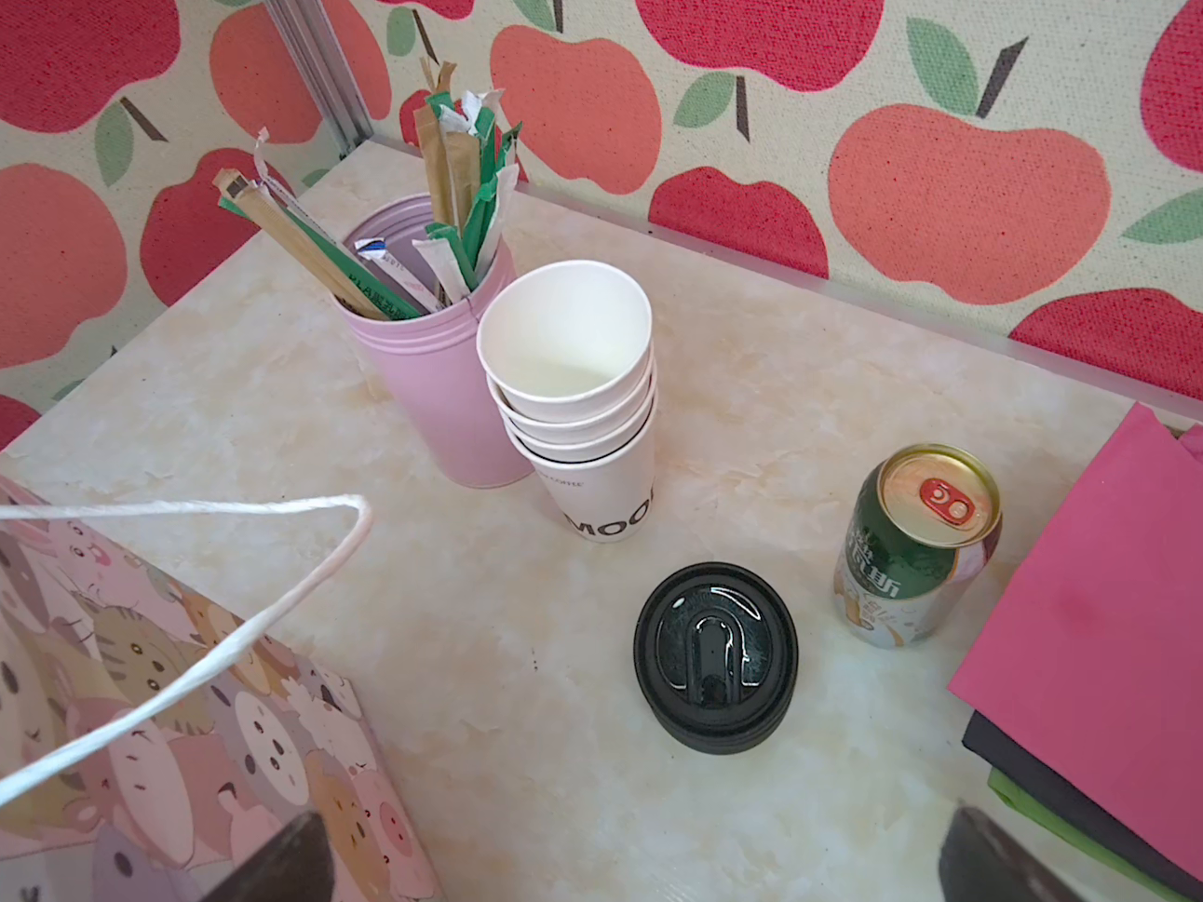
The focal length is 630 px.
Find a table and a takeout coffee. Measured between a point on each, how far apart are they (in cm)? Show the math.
Table: at (756, 382), depth ≈ 48.2 cm
Takeout coffee: at (716, 656), depth ≈ 32.5 cm
Difference across the image ≈ 16.6 cm
Depth difference = 48.2 − 32.5 = 15.7 cm
Straight-line distance = √(difference across the image² + depth difference²) = √(16.6² + 15.7²) = 22.8 cm
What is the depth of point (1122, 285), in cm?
43.2
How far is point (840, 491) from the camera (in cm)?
42.9
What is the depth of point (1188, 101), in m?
0.348
